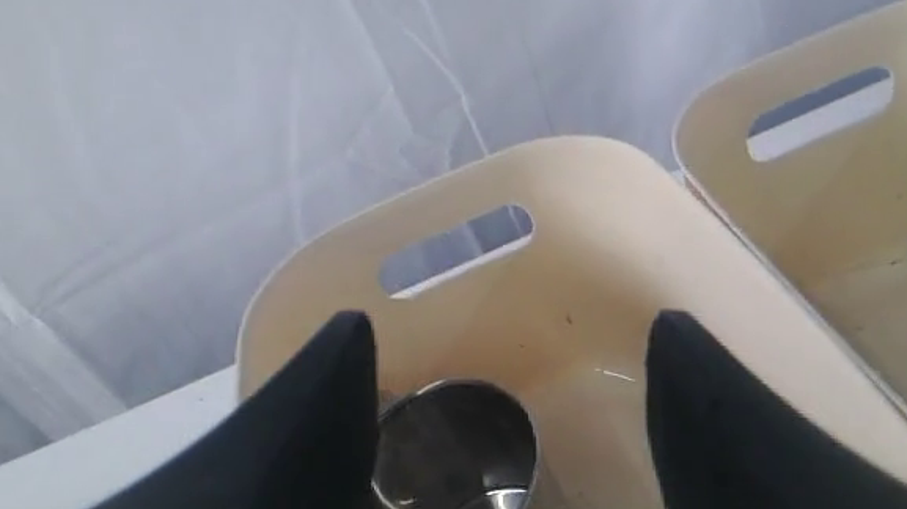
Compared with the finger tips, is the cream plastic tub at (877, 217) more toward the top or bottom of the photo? The cream plastic tub at (877, 217) is nearer the top of the photo than the finger tips.
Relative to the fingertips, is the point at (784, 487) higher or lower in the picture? The point at (784, 487) is lower in the picture.
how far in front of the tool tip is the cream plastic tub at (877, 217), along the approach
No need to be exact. Around 27 centimetres forward.
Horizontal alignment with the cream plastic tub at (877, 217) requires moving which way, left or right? Right, that's it.
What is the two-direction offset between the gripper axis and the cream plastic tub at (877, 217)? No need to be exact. You'd move 20 centimetres right and 10 centimetres down.
